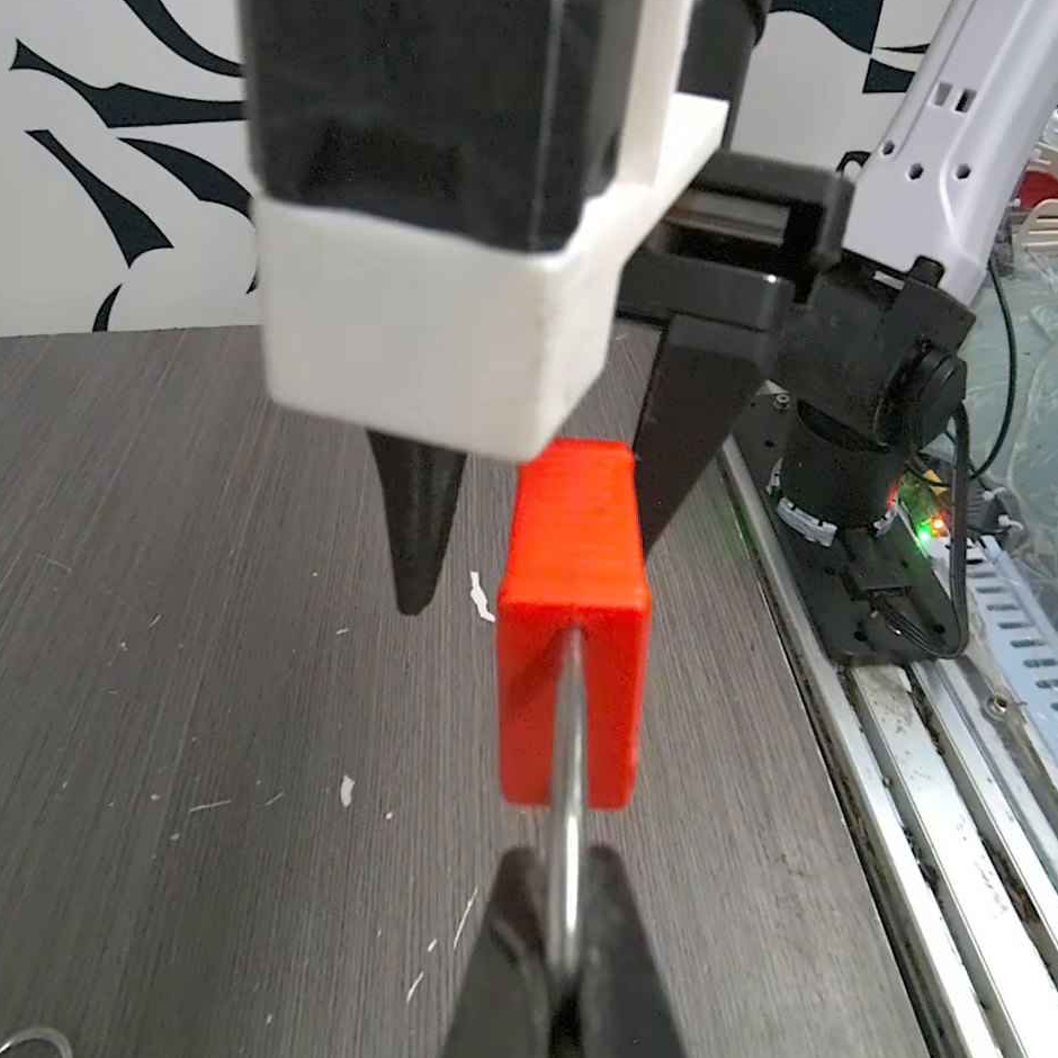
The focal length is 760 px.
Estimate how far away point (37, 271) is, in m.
0.629
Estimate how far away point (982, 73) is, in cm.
31.2
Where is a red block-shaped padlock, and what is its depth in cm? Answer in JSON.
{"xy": [574, 577], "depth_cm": 10.2}
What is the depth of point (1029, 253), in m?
0.676
